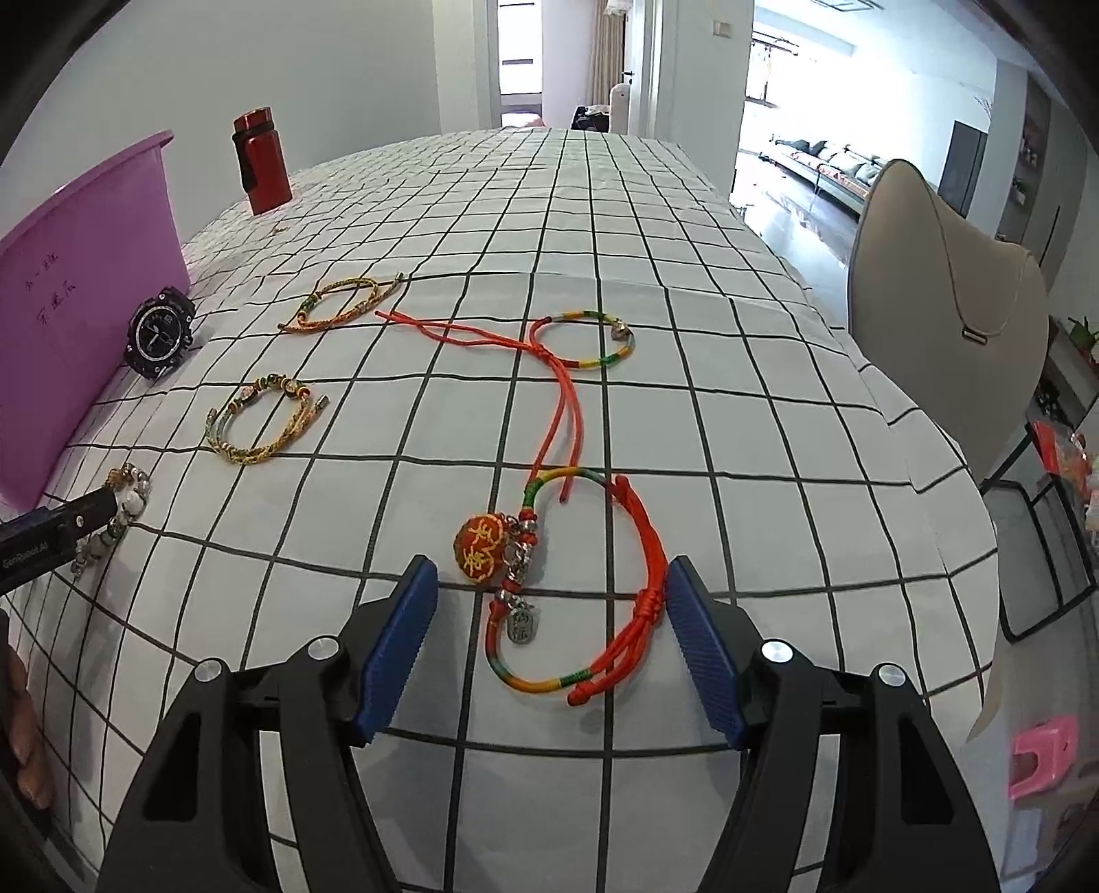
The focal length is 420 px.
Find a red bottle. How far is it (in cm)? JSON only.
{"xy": [265, 181], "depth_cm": 42.9}
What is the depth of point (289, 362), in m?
0.195
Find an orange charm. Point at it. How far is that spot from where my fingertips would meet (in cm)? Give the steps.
Where the fingertips would meet: pixel (554, 585), depth ≈ 12.9 cm
Orange charm: pixel (482, 538), depth ≈ 12.0 cm
Forward = object depth - fingertip depth = 12.0 - 12.9 = -0.9 cm
Right of the fingertips ≈ -2.1 cm
Down from the fingertips ≈ -1.7 cm
Total distance = sqrt(forward^2 + right^2 + down^2) = sqrt((-0.9)^2 + (-2.1)^2 + (-1.7)^2) = 2.8 cm
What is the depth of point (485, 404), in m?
0.171
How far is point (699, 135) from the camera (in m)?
1.468
